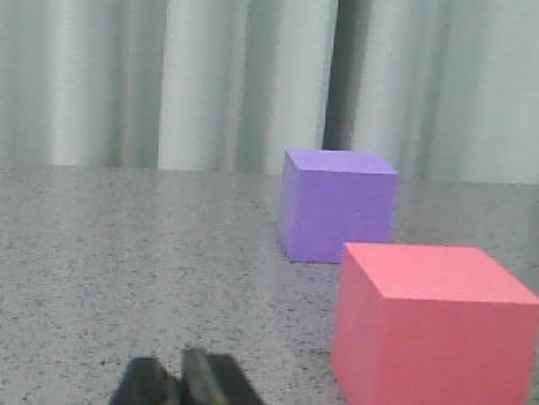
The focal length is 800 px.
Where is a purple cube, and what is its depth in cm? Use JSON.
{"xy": [335, 191], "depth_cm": 47.8}
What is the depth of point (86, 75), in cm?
67.0
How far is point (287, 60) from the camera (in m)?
0.669
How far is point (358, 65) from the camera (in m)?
0.680
